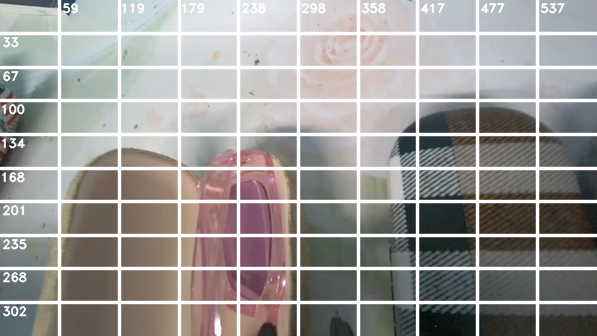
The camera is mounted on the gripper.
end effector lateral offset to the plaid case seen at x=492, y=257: right: 5.9 cm
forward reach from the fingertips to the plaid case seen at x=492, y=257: 0.8 cm
